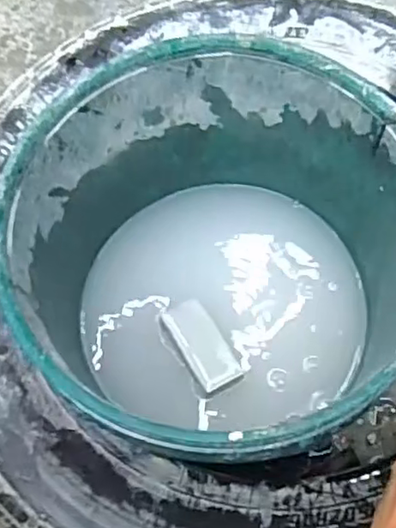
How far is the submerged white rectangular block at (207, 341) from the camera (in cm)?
55.3
